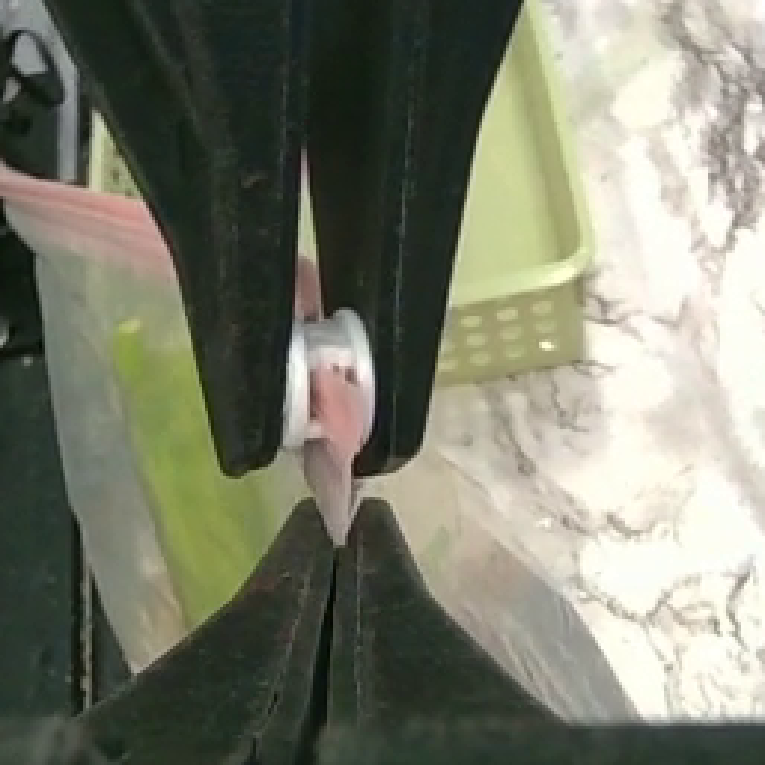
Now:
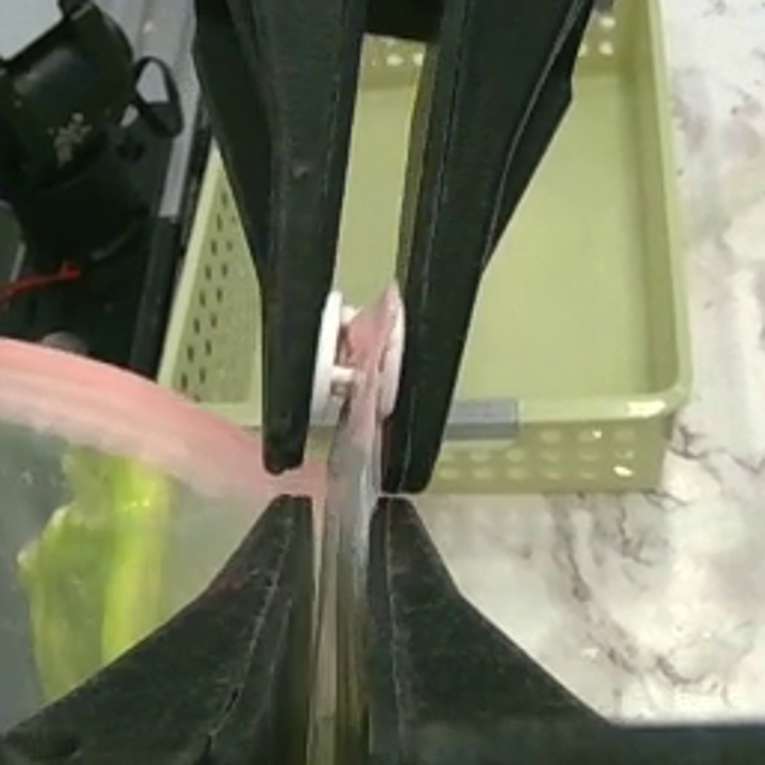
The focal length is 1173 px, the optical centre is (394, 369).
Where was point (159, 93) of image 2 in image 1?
[36, 65]
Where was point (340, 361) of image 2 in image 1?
moved
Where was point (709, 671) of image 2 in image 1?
[658, 519]
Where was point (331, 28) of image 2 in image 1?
moved
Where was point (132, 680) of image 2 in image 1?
on the gripper
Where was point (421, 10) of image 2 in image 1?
moved
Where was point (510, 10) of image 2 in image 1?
moved
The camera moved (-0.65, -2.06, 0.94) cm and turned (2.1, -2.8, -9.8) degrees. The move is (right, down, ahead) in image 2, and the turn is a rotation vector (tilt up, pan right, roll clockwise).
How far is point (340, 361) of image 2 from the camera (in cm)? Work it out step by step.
Match in image 1: it moved, so can't triangulate
Depth by eye ≈ 13.7 cm
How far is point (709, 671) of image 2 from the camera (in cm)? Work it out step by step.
Match in image 1: (658, 519)
Lens distortion: small
Without the rotation = (658, 519) rotated by (-2.1, 2.8, 9.8) degrees = (687, 613)
Shift in y = 613 − 671 = -58 px
Pixels from centre = 613 − 369 = 244 px
Depth = (focal length × move down − pixels from centre × move ahead) ÷ shift = (1173 × (-2.06) − 244 × 0.94) ÷ (-58) = (-2416.38 − 229.36) ÷ (-58) = -2645.74 ÷ (-58) = 45.6 cm
